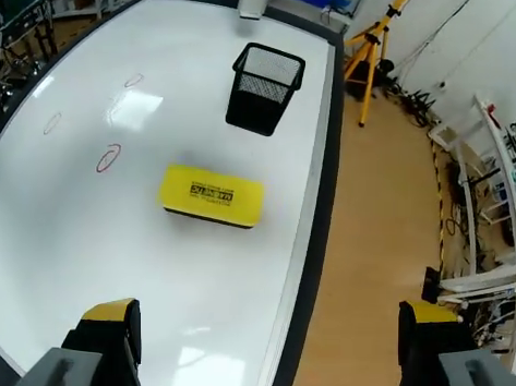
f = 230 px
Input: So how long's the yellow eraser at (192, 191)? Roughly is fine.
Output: 11 cm
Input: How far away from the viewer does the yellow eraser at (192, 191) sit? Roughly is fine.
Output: 23 cm
